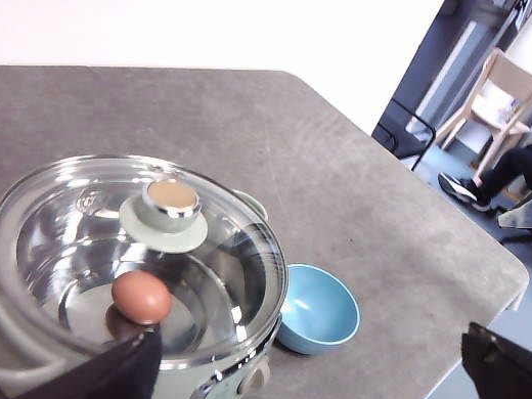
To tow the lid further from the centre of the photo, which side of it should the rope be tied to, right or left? left
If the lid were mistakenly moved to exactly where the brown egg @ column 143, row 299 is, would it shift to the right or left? right
